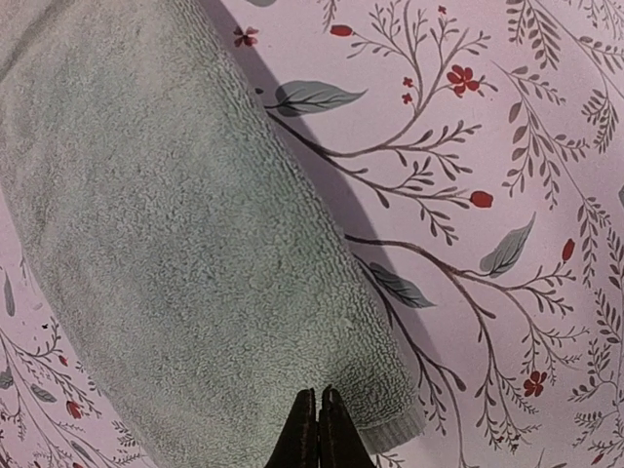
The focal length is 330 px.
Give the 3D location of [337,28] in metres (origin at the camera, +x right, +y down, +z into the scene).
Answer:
(0.009, -0.079, 0.113)

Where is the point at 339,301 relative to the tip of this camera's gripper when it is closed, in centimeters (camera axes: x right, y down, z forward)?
(0.8, -2.7, 2.4)

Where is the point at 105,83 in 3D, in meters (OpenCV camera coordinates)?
(-0.090, -0.064, 0.115)

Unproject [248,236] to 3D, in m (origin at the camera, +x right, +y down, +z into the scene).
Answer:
(-0.023, 0.002, 0.117)

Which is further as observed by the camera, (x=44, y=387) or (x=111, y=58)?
(x=44, y=387)

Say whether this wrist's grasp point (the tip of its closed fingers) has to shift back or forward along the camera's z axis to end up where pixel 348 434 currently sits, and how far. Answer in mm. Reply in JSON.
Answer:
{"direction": "back", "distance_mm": 27}

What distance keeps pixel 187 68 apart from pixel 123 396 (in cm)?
15.2

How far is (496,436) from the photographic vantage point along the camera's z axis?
123 mm

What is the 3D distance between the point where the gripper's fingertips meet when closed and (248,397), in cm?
4.5

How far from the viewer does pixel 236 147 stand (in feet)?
0.376

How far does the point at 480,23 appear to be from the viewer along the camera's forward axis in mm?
109

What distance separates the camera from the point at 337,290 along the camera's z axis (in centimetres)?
11.7

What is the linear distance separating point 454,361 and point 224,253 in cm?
10.1

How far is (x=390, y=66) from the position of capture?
113 mm

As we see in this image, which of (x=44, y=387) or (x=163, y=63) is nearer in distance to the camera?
(x=163, y=63)

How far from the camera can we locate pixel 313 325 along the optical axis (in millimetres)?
118

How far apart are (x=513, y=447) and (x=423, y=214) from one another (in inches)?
5.16

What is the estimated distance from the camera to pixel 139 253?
0.400 ft

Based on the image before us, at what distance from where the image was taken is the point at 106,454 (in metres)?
0.135

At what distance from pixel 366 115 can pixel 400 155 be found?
0.019m

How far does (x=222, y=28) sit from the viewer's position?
0.115 meters

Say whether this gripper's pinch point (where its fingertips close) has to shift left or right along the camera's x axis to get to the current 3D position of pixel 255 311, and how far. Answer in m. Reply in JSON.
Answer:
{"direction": "left", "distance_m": 0.023}

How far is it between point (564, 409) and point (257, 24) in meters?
0.231
